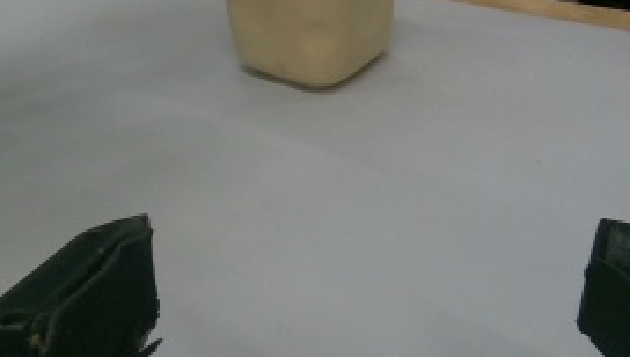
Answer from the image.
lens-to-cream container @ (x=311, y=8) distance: 0.269 m.
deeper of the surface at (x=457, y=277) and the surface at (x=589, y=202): The surface at (x=589, y=202).
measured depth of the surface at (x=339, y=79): 0.298 m.
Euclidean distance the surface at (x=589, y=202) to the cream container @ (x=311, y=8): 0.165 m.
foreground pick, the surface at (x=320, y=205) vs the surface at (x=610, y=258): The surface at (x=610, y=258).
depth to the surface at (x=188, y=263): 0.200 m.
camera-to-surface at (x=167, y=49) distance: 0.365 m.
